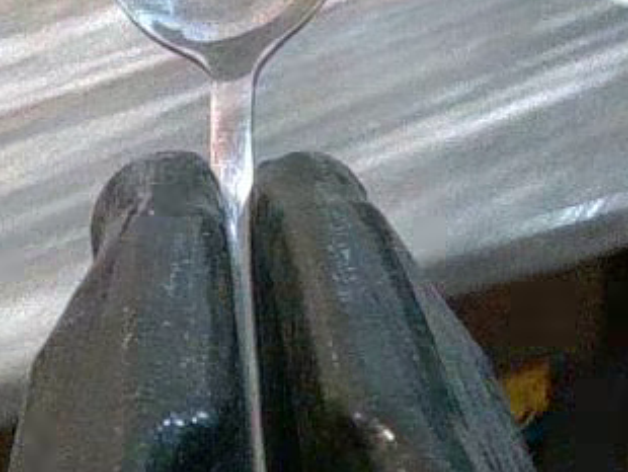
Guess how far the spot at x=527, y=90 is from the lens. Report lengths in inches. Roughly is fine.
13 inches.

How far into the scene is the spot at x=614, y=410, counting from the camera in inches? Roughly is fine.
13 inches.

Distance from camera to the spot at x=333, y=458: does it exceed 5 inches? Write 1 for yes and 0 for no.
0

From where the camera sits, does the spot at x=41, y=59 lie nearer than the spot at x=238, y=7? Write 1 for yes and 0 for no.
0

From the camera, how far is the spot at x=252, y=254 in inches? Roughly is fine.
4 inches.

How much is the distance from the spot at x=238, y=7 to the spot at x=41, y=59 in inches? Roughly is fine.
14 inches.

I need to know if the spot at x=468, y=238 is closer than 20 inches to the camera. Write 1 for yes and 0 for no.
1

